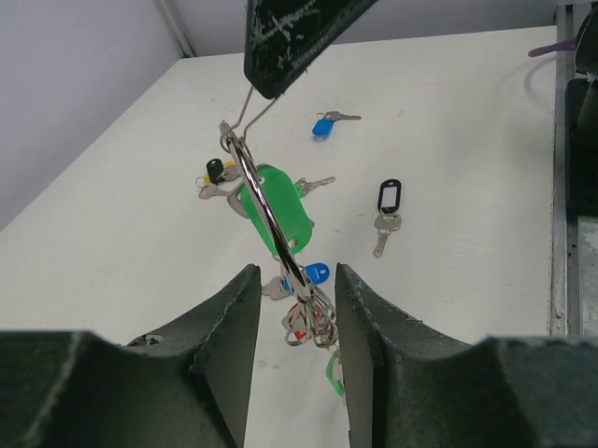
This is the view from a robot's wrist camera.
Q1. Which way should the end effector shift to line up with the black-tagged key @ (385, 210), left or right? Answer in a sentence.
A1. From the hand's current position, the black-tagged key @ (385, 210) is to the right.

Q2. Should you shift left or right to be lined up with the blue-capped key @ (326, 124)? Answer in a sentence.
A2. To bring the tool in line with the blue-capped key @ (326, 124), nudge it right.

Q3. Find a can. Give the pixel, then the depth in inches.
A3. This photo doesn't show any can.

